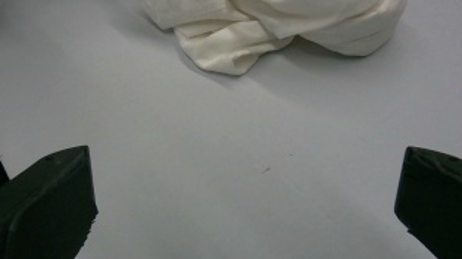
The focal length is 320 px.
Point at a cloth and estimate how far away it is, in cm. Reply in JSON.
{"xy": [274, 6], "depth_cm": 21.9}
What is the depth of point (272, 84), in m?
0.232
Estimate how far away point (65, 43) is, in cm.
27.7
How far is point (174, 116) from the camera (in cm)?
21.6
